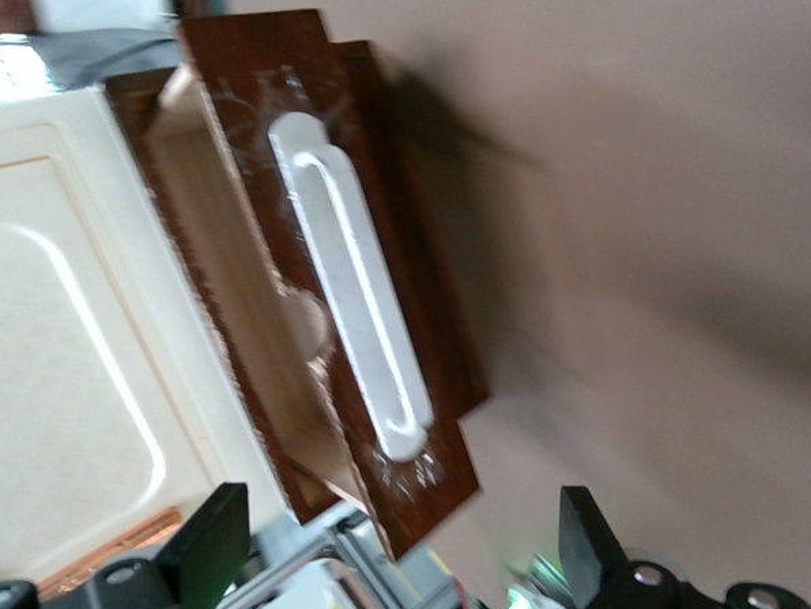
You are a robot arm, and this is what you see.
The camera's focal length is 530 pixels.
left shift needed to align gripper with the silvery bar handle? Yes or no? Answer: Yes.
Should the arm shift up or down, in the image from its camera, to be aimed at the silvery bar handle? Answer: up
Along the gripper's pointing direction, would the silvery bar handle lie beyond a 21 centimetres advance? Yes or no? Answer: No.
